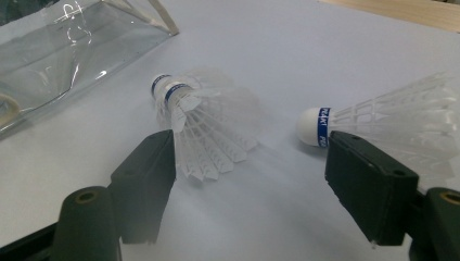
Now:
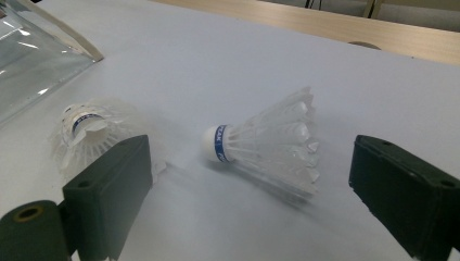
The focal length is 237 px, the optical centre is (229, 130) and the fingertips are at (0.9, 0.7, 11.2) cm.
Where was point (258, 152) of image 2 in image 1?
[377, 139]
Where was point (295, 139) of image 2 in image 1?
[438, 127]
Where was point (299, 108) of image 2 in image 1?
[443, 94]
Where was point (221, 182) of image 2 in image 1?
[314, 166]
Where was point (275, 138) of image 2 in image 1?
[403, 125]
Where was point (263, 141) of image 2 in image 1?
[385, 127]
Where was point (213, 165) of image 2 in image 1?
[305, 149]
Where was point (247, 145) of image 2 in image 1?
[361, 130]
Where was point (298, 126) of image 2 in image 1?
[444, 114]
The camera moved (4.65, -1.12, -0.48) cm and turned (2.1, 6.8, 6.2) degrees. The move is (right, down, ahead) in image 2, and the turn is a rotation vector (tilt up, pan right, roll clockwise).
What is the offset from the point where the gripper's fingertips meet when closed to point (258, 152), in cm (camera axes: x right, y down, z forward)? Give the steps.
In image 1: (377, 139)
Lens distortion: small
Without the rotation = (377, 139) rotated by (-2.1, -6.8, -6.2) degrees = (341, 133)
Parallax in x = 341 - 258 = 83 px
Pixels from centre = 341 - 229 = 112 px
Depth = (focal length × move right - pixels from centre × move ahead) / parallax = (237 × 4.65 - 112 × (-0.48)) / 83 = (1102.05 - (-53.76)) / 83 = 1155.81 / 83 = 13.9 cm
Right of the camera = (x - centre x) × depth / focal length = (258 - 229) × 13.9 / 237 = 1.7 cm
Down from the camera = (y - centre y) × depth / focal length = (152 - 130) × 13.9 / 237 = 1.3 cm
Offset = (right, down, depth) - fingertips = (1.7, 1.3, 13.9) - (0.9, 0.7, 11.2) = (0.8, 0.6, 2.7) cm
Between the fingers? no
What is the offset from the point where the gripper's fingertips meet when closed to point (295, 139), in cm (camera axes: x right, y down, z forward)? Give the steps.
In image 1: (438, 127)
Lens distortion: small
Without the rotation = (438, 127) rotated by (-2.1, -6.8, -6.2) degrees = (391, 116)
Parallax in x = 391 - 295 = 96 px
Pixels from centre = 391 - 229 = 162 px
Depth = (focal length × move right - pixels from centre × move ahead) / parallax = (237 × 4.65 - 162 × (-0.48)) / 96 = (1102.05 - (-77.76)) / 96 = 1179.81 / 96 = 12.3 cm
Right of the camera = (x - centre x) × depth / focal length = (295 - 229) × 12.3 / 237 = 3.4 cm
Down from the camera = (y - centre y) × depth / focal length = (139 - 130) × 12.3 / 237 = 0.5 cm
Offset = (right, down, depth) - fingertips = (3.4, 0.5, 12.3) - (0.9, 0.7, 11.2) = (2.5, -0.2, 1.1) cm
Between the fingers? maybe
